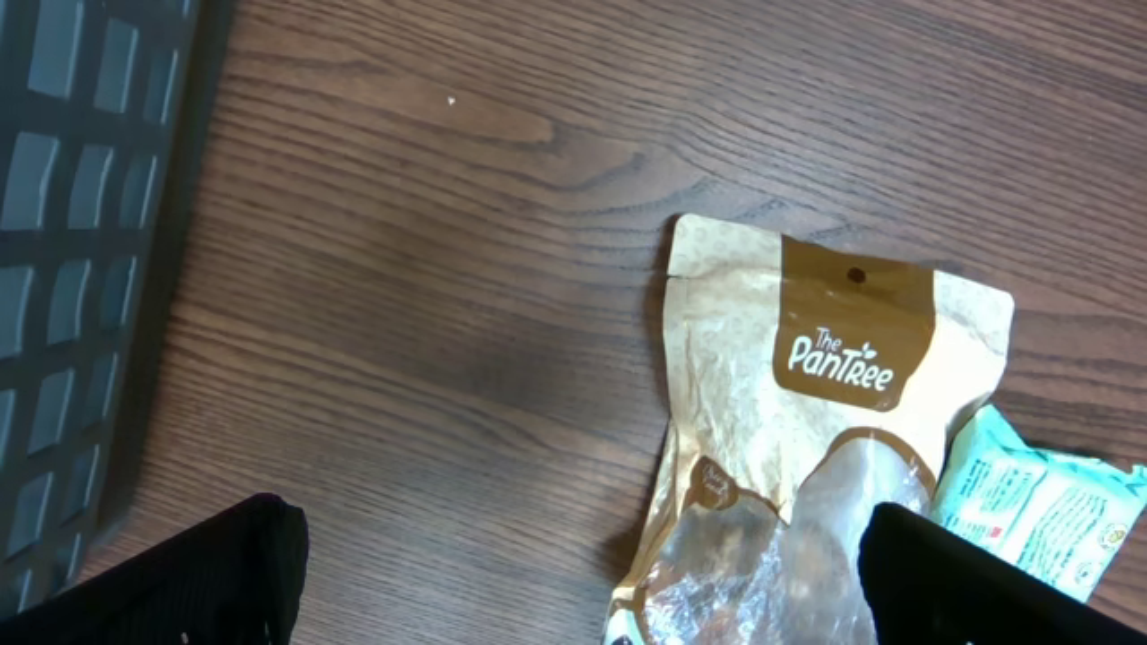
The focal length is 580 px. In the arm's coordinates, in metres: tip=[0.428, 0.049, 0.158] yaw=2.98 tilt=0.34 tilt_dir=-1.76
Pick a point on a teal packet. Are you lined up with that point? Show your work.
Teal packet: pixel (1042, 504)
Going straight down, the gripper lands at: (569, 357)
Error right in the picture ≈ 0.198 m
Error up in the picture ≈ -0.056 m
Picture right, in the arm's axes = (cos(yaw), sin(yaw)) = (cos(2.98), sin(2.98)) = (-0.987, 0.161)
Picture up, in the arm's axes = (-sin(yaw), cos(yaw)) = (-0.161, -0.987)
Move = error right * picture right + error up * picture up = 0.198 * (-0.987, 0.161) + (-0.056) * (-0.161, -0.987) = (-0.186, 0.087) m
Goal = tip + move = (0.428, 0.049) + (-0.186, 0.087) = (0.242, 0.136) m
Distance to move = sqrt((-0.186)^2 + 0.087^2) = 0.205 m
Lined up (within 0.02 m)? 0.205 >= 0.02, so no
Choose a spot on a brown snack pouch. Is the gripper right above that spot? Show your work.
Brown snack pouch: pixel (837, 348)
Going straight down, the gripper lands at: (569, 357)
Error right in the picture ≈ 0.105 m
Error up in the picture ≈ 0.010 m
Picture right, in the arm's axes = (cos(yaw), sin(yaw)) = (cos(2.98), sin(2.98)) = (-0.987, 0.161)
Picture up, in the arm's axes = (-sin(yaw), cos(yaw)) = (-0.161, -0.987)
Move = error right * picture right + error up * picture up = 0.105 * (-0.987, 0.161) + 0.010 * (-0.161, -0.987) = (-0.105, 0.007) m
Goal = tip + move = (0.428, 0.049) + (-0.105, 0.007) = (0.323, 0.056) m
Distance to move = sqrt((-0.105)^2 + 0.007^2) = 0.105 m
Lined up (within 0.02 m)? 0.105 >= 0.02, so no
